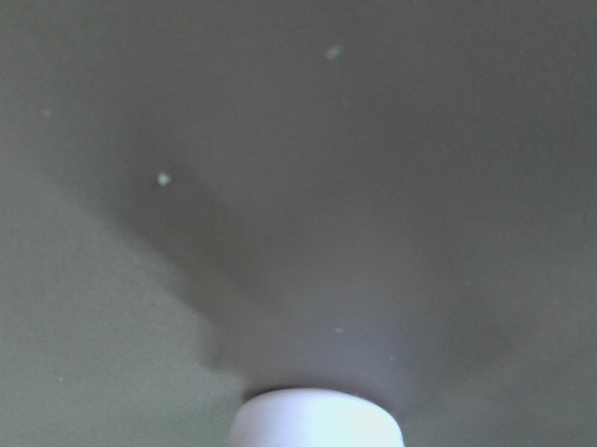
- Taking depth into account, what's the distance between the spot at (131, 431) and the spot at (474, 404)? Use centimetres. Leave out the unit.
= 14.3
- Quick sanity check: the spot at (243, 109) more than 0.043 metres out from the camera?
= Yes
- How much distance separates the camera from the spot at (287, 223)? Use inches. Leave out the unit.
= 3.2
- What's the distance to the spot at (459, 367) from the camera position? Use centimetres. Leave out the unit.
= 12.0
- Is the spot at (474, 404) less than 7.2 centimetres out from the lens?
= No
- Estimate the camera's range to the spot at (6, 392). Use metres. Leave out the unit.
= 0.165
